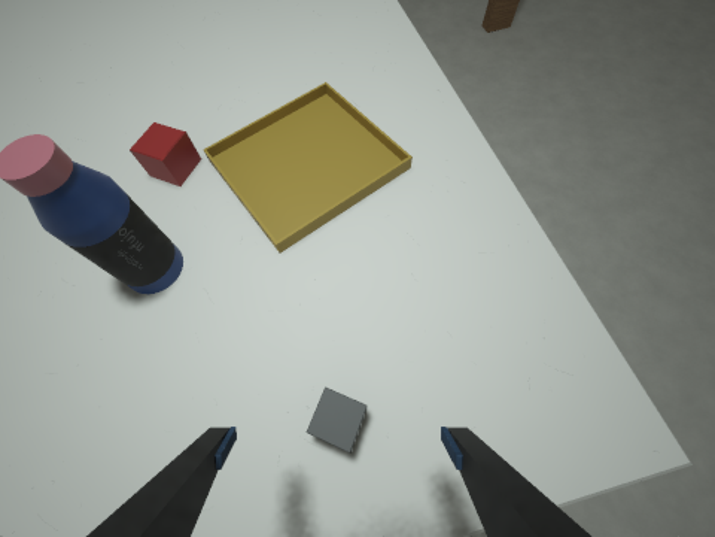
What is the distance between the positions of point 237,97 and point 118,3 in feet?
0.90

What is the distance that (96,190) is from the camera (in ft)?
0.64

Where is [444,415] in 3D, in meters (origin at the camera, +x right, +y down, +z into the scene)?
(0.054, 0.093, 0.232)

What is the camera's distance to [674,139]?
1154 mm

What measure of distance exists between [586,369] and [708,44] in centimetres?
176.4

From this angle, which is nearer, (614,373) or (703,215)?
(614,373)

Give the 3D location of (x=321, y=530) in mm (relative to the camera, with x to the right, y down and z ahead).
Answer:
(-22, 150, 205)

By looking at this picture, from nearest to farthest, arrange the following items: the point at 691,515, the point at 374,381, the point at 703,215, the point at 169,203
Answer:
the point at 374,381 → the point at 169,203 → the point at 691,515 → the point at 703,215

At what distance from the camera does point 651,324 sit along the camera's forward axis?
0.90 metres

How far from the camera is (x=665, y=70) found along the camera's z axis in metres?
1.29

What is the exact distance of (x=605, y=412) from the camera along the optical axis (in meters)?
0.23

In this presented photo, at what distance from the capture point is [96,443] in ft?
0.74

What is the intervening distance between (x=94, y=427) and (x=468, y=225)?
30.6 centimetres

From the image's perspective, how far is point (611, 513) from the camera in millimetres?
733

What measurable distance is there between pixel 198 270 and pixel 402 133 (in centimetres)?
22.1

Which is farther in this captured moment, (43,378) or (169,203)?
(169,203)

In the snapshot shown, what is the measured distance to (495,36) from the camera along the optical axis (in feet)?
4.61
